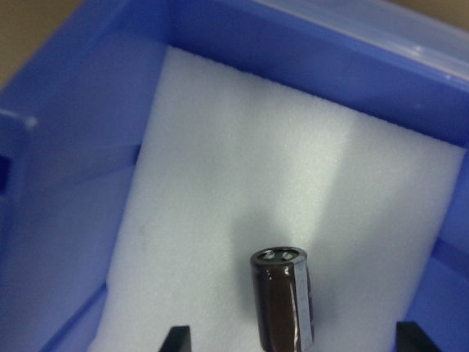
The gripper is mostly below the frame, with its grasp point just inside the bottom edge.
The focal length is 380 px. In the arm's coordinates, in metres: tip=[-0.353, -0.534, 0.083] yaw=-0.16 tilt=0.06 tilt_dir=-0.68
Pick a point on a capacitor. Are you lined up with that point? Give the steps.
Capacitor: pixel (280, 271)
Spot straight below the gripper: (282, 295)
Offset right in the picture ≈ 0.000 m
Offset up in the picture ≈ 0.014 m
Picture right, in the arm's axes = (cos(yaw), sin(yaw)) = (cos(-0.16), sin(-0.16)) = (0.987, -0.159)
Picture up, in the arm's axes = (-sin(yaw), cos(yaw)) = (0.159, 0.987)
Move = offset right · picture right + offset up · picture up = 0.000 · (0.987, -0.159) + 0.014 · (0.159, 0.987) = (0.002, 0.014) m
Goal = tip + move = (-0.353, -0.534) + (0.002, 0.014) = (-0.351, -0.520) m
Distance to move = √(0.002² + 0.014²) = 0.014 m
Lined up (within 0.02 m)? 0.014 < 0.02, so yes
